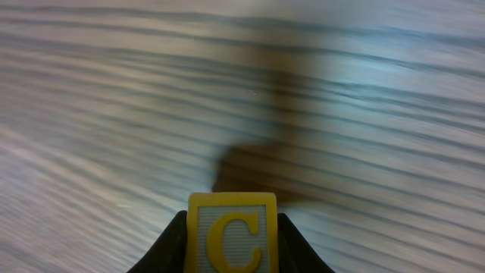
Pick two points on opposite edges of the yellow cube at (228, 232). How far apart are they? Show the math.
Real span ≈ 2.9 cm
Edges: (187, 232), (276, 232)
Apparent span = 276 - 187 = 89 px
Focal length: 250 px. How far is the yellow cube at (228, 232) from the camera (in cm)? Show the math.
Depth = focal length × real span / apparent span = 250 × 2.9 / 89 = 8.1 cm
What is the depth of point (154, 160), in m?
0.118
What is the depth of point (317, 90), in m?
0.097
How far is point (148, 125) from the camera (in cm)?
11.5
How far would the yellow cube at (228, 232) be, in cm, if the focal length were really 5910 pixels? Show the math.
Depth = focal length × real span / apparent span = 5910 × 2.9 / 89 = 192.6 cm
